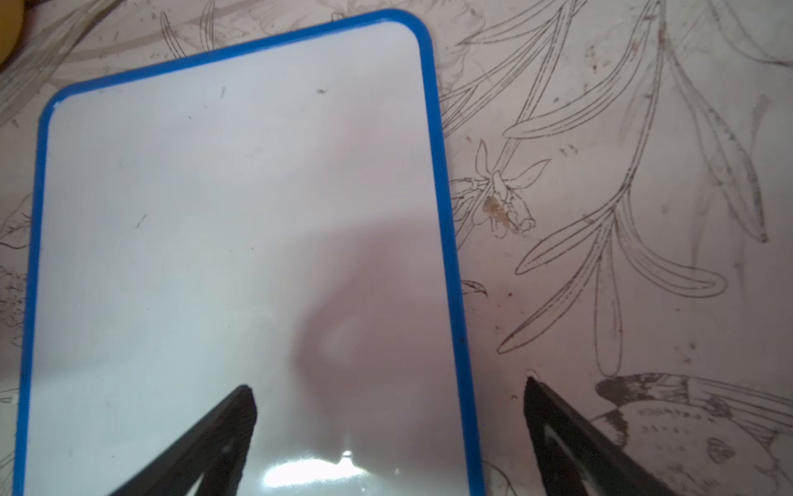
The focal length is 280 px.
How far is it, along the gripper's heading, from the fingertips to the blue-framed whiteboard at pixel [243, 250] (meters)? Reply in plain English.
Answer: The forward offset of the blue-framed whiteboard at pixel [243, 250] from the gripper's fingertips along the approach axis is 0.051 meters.
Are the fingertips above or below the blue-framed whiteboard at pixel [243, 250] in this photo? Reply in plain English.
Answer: The fingertips appear below the blue-framed whiteboard at pixel [243, 250] in the photo.
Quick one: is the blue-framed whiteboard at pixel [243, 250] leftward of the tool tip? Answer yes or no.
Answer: yes
